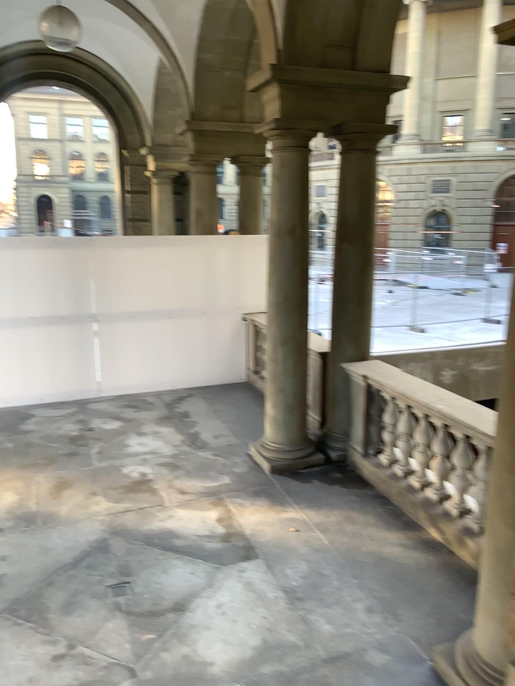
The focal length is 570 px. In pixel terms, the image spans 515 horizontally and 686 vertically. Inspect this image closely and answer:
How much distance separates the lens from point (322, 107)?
4859 mm

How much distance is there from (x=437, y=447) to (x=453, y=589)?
3.34ft

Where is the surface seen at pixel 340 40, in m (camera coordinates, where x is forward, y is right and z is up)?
(4.74, 0.70, 2.45)

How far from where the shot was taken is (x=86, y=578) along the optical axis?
3756 millimetres

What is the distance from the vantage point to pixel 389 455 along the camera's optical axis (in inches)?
194

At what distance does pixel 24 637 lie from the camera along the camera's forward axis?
322 centimetres

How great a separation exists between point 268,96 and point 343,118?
67 cm

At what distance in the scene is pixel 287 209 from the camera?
499 cm

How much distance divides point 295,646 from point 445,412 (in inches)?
74.7

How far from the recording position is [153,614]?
3438mm

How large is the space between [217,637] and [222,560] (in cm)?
75

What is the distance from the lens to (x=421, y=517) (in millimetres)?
4359

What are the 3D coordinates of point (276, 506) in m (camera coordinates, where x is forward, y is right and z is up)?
(4.68, 0.16, -1.40)

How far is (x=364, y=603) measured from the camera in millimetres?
3523

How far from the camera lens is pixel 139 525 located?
4.38 metres

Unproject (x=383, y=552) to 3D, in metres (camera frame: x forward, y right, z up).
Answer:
(4.05, 0.90, -1.54)

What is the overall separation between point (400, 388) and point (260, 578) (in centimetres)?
190
